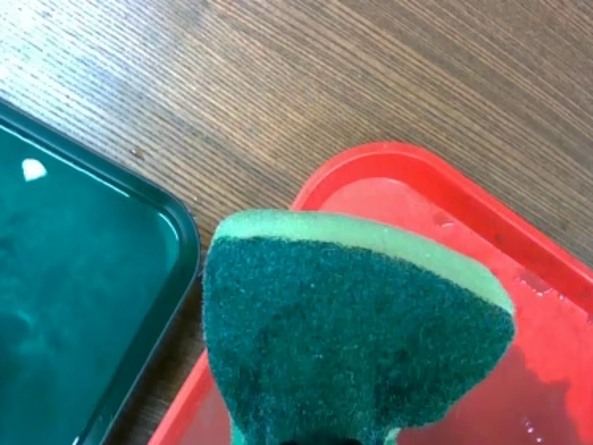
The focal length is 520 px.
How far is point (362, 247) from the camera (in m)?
0.087
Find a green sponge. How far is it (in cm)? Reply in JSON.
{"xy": [359, 317], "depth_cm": 9.0}
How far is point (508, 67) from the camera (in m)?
0.257
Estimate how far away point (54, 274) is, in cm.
21.6
